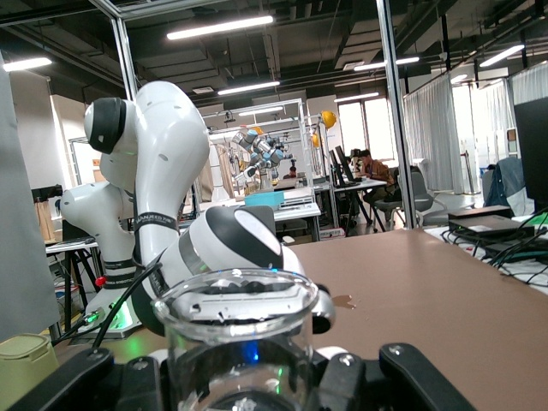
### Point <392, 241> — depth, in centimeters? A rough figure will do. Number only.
136

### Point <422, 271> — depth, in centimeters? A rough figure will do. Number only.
97

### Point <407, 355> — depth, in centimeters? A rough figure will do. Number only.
10

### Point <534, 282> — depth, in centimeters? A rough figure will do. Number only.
79

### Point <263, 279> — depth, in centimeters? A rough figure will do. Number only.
14

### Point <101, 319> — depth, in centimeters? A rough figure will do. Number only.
85

